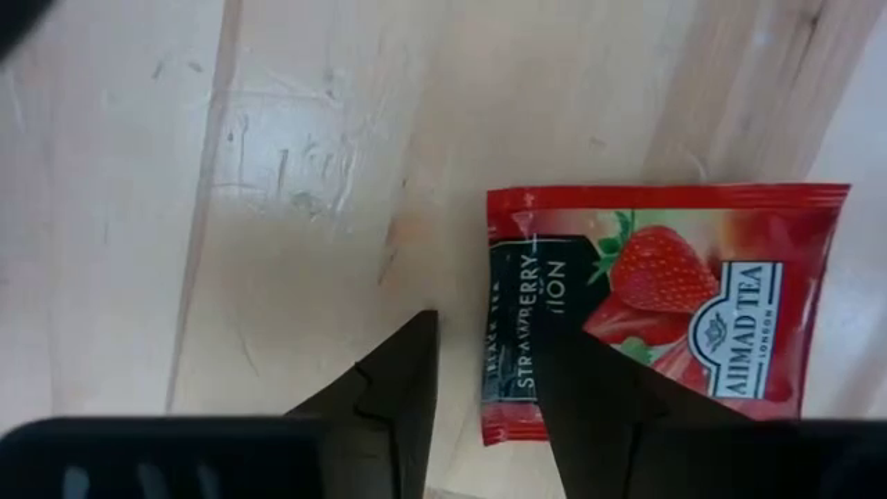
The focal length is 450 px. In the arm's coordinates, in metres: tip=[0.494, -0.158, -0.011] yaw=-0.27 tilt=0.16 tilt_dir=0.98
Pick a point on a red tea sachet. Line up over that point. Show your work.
Red tea sachet: pixel (652, 308)
Spot straight below the gripper: (487, 332)
Offset right in the picture ≈ 0.030 m
Offset up in the picture ≈ 0.011 m
Picture right, in the arm's axes = (cos(yaw), sin(yaw)) = (cos(-0.27), sin(-0.27)) = (0.964, -0.267)
Picture up, in the arm's axes = (-sin(yaw), cos(yaw)) = (0.267, 0.964)
Move = offset right * picture right + offset up * picture up = 0.030 * (0.964, -0.267) + 0.011 * (0.267, 0.964) = (0.032, 0.003) m
Target = tip + move = (0.494, -0.158) + (0.032, 0.003) = (0.526, -0.155) m
Length of the move = sqrt(0.032^2 + 0.003^2) = 0.032 m
Already lined up (within 0.02 m)? 0.032 >= 0.02, so no
